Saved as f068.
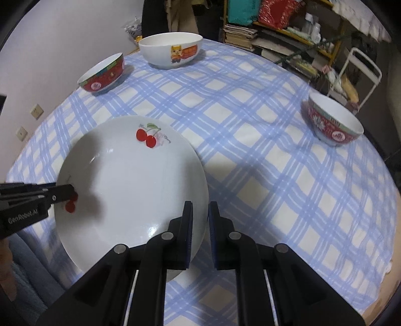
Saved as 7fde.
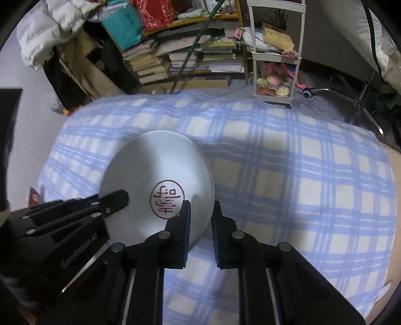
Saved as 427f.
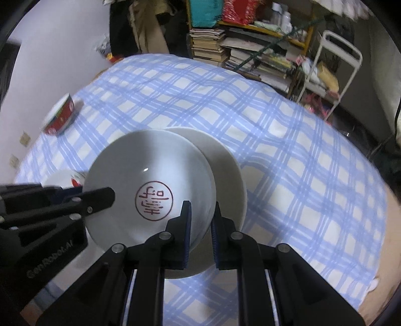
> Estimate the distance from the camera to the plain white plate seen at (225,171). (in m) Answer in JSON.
{"estimate_m": 0.145}
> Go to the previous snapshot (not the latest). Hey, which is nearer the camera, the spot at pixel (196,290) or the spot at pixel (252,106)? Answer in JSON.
{"estimate": "spot at pixel (196,290)"}
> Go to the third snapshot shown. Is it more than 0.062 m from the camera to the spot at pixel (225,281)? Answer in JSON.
{"estimate": true}
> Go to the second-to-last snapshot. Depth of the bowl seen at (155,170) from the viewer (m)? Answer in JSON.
{"estimate_m": 0.160}
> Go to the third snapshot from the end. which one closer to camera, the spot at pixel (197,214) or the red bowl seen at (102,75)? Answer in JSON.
{"estimate": "spot at pixel (197,214)"}
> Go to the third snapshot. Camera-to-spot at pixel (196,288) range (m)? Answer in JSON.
{"estimate_m": 0.134}
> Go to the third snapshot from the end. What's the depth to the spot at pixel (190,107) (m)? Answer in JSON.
{"estimate_m": 0.210}
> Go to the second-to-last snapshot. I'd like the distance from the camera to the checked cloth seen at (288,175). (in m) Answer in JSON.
{"estimate_m": 0.149}
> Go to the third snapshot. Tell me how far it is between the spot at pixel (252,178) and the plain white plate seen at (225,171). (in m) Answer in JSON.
{"estimate_m": 0.056}
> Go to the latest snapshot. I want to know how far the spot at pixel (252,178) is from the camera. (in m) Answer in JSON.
{"estimate_m": 0.182}
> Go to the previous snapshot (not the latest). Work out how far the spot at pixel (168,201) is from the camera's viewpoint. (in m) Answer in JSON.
{"estimate_m": 0.153}
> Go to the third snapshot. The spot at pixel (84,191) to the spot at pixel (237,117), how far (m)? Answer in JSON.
{"estimate_m": 0.225}
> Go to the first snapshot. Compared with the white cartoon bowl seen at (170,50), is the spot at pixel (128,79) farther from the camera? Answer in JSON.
{"estimate": true}
